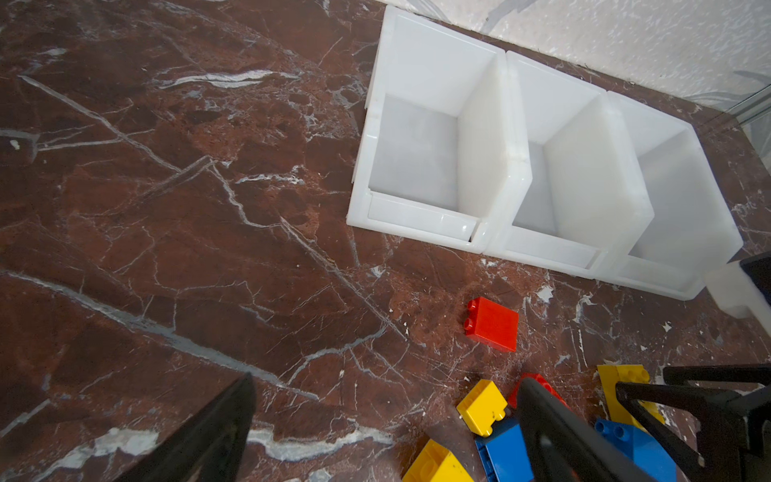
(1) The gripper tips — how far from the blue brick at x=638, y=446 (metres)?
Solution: 0.244 m.
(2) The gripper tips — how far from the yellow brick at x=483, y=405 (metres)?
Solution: 0.148 m.
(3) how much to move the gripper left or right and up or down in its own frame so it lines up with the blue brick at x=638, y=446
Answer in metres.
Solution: 0.195 m to the right and 0.136 m down.
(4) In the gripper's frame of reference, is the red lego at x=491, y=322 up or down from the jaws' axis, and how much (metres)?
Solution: 0.073 m down.
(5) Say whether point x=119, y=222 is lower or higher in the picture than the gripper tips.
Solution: Higher.
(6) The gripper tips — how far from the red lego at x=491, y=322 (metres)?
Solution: 0.163 m.
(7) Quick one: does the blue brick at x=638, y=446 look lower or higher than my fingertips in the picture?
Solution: Lower.
